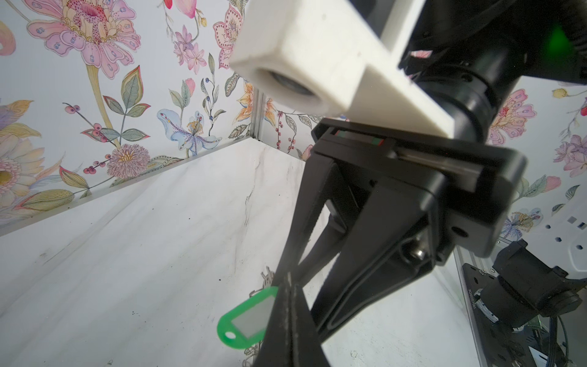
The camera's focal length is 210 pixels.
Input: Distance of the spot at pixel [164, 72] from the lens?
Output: 477 millimetres.
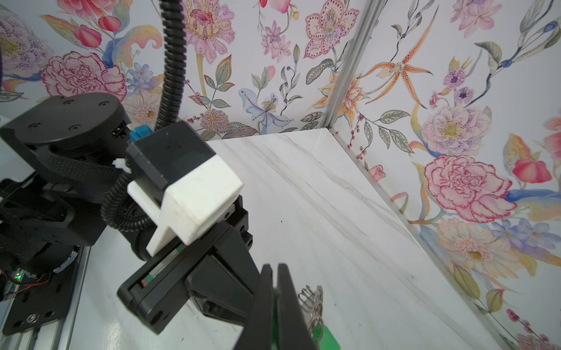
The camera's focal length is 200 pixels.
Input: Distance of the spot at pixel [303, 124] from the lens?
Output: 797 millimetres.
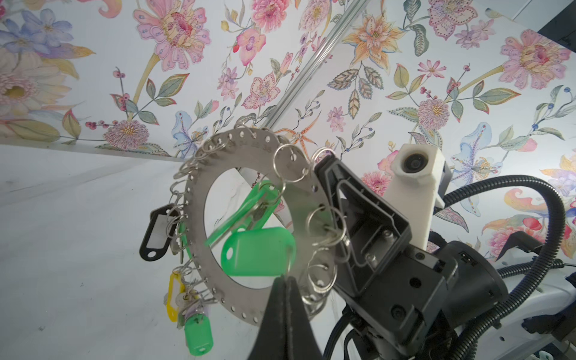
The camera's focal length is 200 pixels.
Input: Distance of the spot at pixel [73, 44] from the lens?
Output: 322 millimetres.
